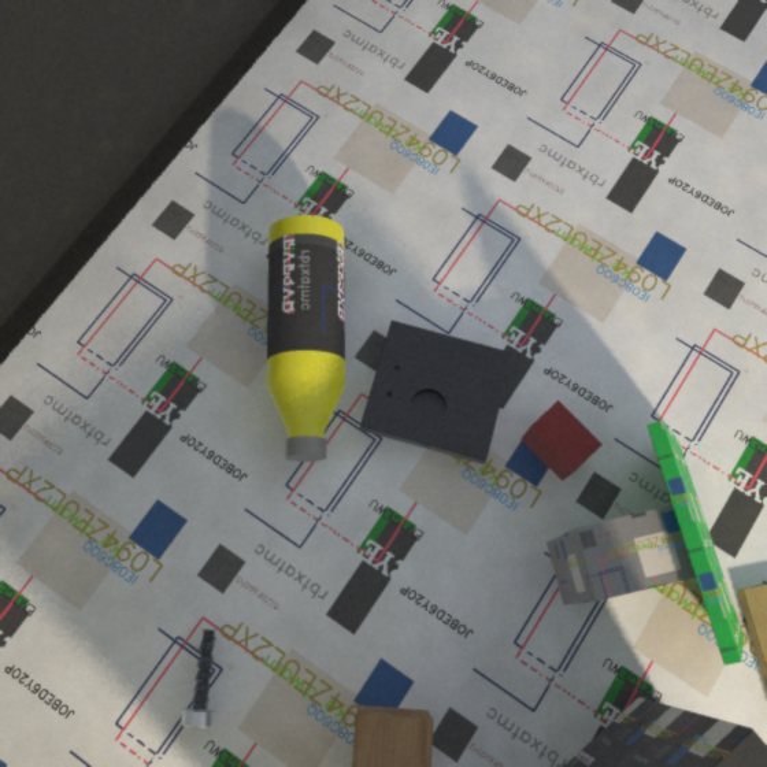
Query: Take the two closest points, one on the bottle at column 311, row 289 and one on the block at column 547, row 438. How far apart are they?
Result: 138 millimeters
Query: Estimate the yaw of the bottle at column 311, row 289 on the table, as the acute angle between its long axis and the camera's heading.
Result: 3°
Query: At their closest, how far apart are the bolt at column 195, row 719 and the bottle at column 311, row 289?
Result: 129 millimeters
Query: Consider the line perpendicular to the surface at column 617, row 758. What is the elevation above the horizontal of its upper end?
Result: 0°
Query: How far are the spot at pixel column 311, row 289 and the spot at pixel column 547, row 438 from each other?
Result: 202 millimeters
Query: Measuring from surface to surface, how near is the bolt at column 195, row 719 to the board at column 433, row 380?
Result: 178 millimeters
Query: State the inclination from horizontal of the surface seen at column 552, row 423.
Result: 0°
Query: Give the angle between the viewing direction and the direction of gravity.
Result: 16°
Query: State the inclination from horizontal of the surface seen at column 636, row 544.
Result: 0°
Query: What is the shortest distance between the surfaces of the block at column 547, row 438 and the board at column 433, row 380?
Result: 22 millimeters
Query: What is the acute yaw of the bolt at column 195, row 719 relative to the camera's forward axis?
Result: 2°
